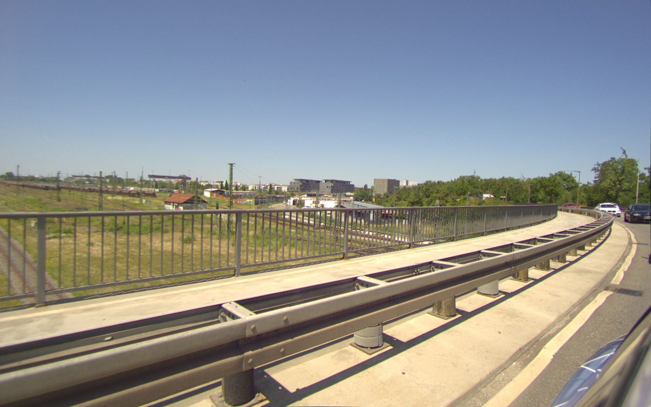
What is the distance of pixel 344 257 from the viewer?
48765 mm

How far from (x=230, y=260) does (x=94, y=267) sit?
15.0 meters

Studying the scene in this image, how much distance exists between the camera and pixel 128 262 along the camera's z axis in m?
41.7

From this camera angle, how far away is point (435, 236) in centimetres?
903

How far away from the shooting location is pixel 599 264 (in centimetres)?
740

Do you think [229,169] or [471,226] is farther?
[229,169]

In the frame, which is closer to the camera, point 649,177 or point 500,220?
point 500,220

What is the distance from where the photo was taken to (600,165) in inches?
2620

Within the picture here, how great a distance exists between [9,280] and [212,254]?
70.1ft

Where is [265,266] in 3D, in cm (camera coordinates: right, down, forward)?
(-688, 794, 4174)

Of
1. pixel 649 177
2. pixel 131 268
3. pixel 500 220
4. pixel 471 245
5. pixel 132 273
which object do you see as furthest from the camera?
pixel 649 177

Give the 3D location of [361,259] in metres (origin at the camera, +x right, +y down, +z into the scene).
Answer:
(5.60, 8.02, 46.68)

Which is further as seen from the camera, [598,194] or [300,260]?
[598,194]

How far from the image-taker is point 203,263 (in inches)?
1672

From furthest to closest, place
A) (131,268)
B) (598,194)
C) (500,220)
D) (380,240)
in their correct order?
(598,194) > (131,268) > (500,220) > (380,240)

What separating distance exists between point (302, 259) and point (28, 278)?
30055 millimetres

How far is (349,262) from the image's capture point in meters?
46.1

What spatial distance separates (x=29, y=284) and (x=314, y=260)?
1201 inches

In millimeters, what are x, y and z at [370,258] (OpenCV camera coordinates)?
(6749, 7872, 46434)

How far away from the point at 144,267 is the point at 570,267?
4213cm

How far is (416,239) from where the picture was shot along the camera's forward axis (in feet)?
27.6

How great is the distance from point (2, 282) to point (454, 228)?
4143 centimetres

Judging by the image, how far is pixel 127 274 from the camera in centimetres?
3532
